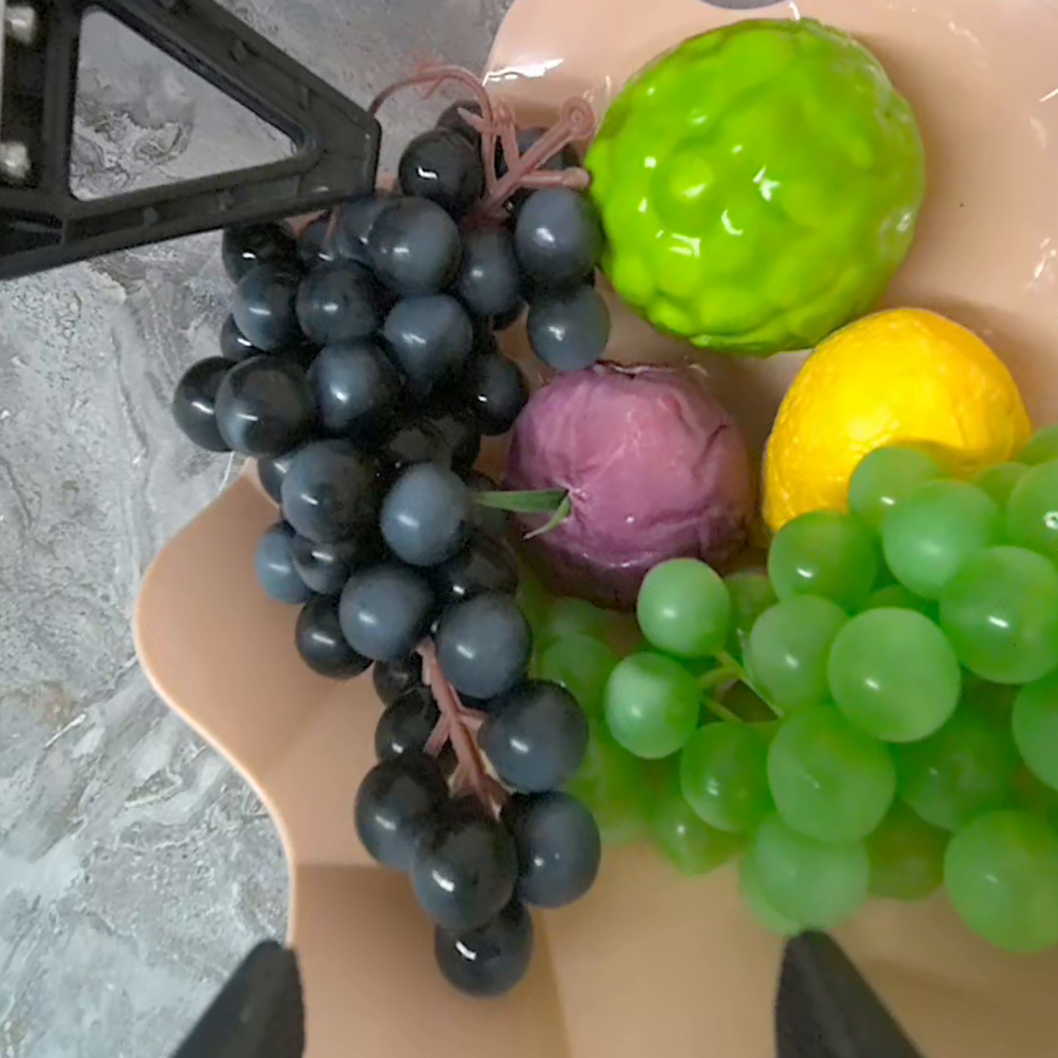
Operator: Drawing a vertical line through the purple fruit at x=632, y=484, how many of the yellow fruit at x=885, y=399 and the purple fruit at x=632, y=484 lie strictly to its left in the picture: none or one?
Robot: none
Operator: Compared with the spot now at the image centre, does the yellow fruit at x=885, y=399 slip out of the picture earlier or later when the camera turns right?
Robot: later
